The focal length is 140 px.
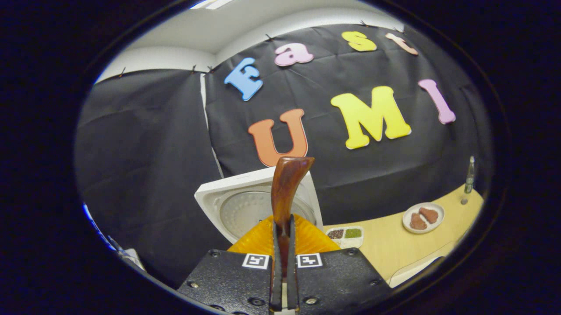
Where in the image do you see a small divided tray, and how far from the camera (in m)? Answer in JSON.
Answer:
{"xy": [346, 235], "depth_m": 0.451}

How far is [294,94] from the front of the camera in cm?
65.1

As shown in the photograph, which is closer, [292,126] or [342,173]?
[342,173]

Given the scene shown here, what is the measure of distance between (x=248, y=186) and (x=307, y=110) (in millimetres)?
567

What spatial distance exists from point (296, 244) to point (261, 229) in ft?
0.12

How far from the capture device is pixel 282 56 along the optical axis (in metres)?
0.62

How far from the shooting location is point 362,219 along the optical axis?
0.58 m

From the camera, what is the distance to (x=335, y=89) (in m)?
0.58

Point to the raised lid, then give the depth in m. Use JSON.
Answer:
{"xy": [245, 205], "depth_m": 0.222}

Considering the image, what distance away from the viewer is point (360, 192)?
58.0 cm

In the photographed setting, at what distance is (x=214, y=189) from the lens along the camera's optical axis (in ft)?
0.70

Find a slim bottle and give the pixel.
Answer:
(469,179)

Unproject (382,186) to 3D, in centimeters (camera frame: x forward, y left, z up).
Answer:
(53.3, -48.2, -14.3)

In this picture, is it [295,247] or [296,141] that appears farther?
[296,141]

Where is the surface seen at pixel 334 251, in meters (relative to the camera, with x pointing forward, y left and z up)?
(0.063, -0.032, -0.062)

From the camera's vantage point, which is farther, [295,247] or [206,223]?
[206,223]

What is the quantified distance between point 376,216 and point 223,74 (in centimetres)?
136.9

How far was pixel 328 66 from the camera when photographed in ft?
1.84

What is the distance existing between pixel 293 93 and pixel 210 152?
0.60 metres

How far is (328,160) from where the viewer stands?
2.079 ft
